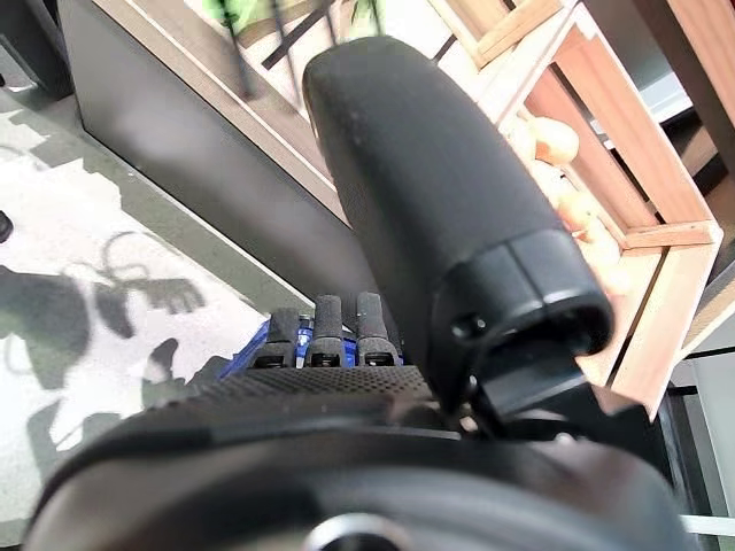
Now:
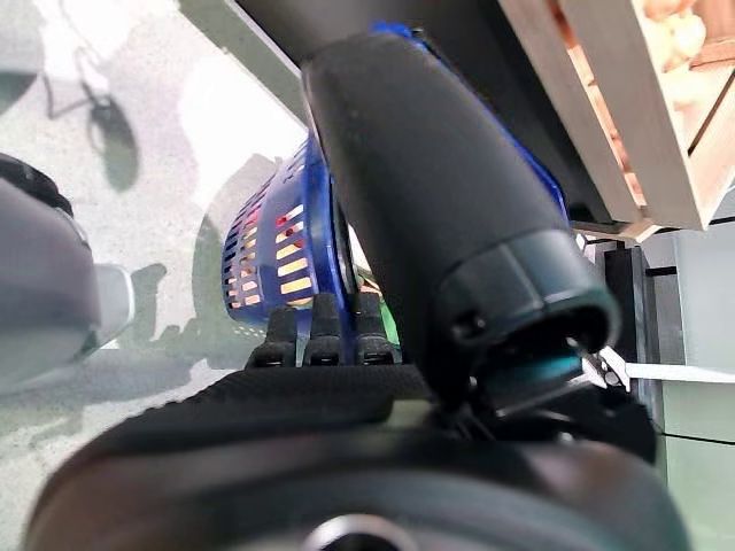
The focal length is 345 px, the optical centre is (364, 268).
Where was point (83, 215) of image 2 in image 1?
[37, 457]
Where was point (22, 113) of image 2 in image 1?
[0, 373]
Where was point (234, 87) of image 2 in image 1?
[196, 308]
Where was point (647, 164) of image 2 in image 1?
hidden
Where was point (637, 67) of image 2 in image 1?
hidden
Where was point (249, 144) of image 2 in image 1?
[205, 355]
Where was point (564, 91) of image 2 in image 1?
hidden
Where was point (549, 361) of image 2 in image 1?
on the gripper
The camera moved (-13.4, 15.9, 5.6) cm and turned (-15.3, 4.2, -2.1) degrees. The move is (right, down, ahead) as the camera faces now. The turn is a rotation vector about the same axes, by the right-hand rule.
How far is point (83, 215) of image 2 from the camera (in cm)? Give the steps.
Same point in image 1: (37, 457)
Lens distortion: too large to triangulate
Depth ≈ 36.6 cm
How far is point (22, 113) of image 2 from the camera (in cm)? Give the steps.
Same point in image 1: (0, 373)
Lens distortion: too large to triangulate
Depth ≈ 33.9 cm
